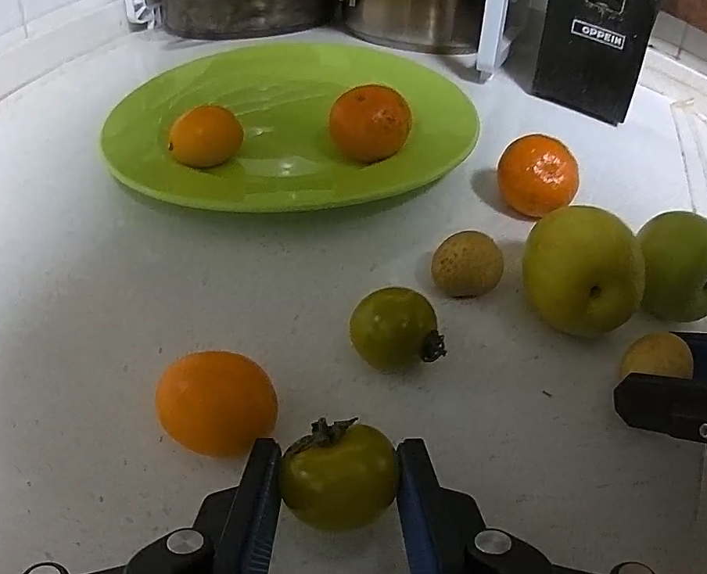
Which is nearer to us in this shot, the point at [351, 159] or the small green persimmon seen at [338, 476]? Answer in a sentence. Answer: In the depth comparison of the point at [351, 159] and the small green persimmon seen at [338, 476], the closer one is the small green persimmon seen at [338, 476].
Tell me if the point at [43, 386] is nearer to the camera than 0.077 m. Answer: nope
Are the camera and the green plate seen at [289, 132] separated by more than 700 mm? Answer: nope
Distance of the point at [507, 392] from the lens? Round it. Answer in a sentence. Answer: From the lens, the point at [507, 392] is about 16 cm away.
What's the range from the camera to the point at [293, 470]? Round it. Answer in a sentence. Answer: The point at [293, 470] sits 10 cm from the camera.
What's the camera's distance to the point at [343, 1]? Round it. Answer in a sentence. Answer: The distance from the camera to the point at [343, 1] is 41 cm.
